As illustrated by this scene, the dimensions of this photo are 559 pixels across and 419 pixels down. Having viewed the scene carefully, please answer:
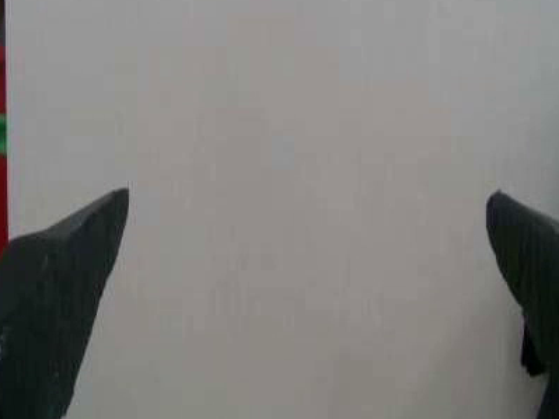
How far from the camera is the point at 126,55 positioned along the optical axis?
41.1 cm

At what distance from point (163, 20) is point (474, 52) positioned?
0.275 m

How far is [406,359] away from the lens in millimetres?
433

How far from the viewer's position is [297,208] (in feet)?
1.379

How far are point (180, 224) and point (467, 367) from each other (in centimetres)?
28.9

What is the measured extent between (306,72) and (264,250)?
12.8 centimetres

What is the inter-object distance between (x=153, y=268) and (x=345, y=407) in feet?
0.692

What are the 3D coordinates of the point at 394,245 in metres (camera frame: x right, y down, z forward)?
(0.106, 0.025, 0.420)

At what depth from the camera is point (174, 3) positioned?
0.403 meters

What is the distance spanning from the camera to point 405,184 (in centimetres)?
41.2

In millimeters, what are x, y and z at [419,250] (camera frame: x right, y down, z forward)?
(129, 28, 419)

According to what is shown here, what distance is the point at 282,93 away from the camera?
408 mm

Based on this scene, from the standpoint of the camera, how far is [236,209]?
424mm

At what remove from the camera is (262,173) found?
418 millimetres

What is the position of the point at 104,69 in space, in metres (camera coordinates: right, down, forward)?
(-0.161, -0.097, 0.414)

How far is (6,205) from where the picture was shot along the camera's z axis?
57.7 centimetres

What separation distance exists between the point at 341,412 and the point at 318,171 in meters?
0.177

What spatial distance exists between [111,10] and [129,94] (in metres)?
0.058
